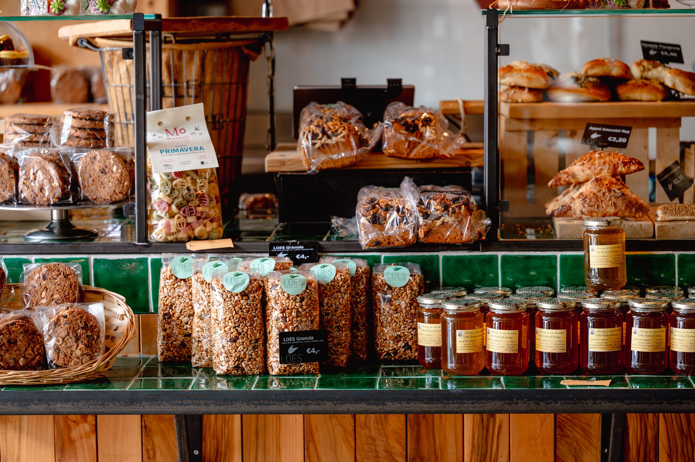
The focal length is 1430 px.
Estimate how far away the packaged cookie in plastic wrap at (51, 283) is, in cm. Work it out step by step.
Edge pixels: (19, 286), (82, 286)
Actual size ≈ 10.9 cm
Size in pixels = 82 - 19 = 63 px
Distance = focal length × actual size / size in pixels = 1430 × 10.9 / 63 = 247.4 cm
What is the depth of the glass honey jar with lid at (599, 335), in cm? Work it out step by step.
Edge pixels: (601, 297), (601, 374)
Actual size ≈ 12.9 cm
Size in pixels = 374 - 297 = 77 px
Distance = focal length × actual size / size in pixels = 1430 × 12.9 / 77 = 239.6 cm
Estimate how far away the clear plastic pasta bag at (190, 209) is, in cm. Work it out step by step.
Edge pixels: (147, 206), (221, 206)
Actual size ≈ 13.2 cm
Size in pixels = 221 - 147 = 74 px
Distance = focal length × actual size / size in pixels = 1430 × 13.2 / 74 = 255.1 cm
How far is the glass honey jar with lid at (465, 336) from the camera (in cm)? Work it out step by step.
Edge pixels: (462, 297), (463, 375)
Actual size ≈ 13.1 cm
Size in pixels = √((463 - 462)² + (375 - 297)²) = 78 px
Distance = focal length × actual size / size in pixels = 1430 × 13.1 / 78 = 240.2 cm
